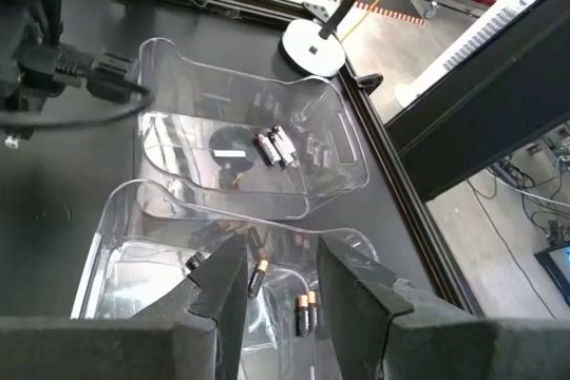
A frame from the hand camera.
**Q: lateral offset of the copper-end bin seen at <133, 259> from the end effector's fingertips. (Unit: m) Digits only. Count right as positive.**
-0.127

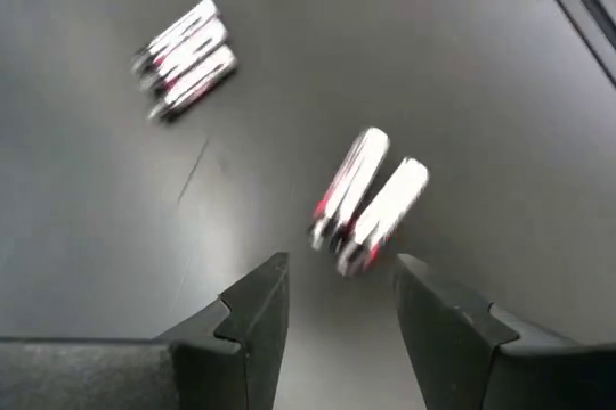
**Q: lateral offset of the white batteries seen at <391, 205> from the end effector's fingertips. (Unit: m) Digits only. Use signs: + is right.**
+0.025

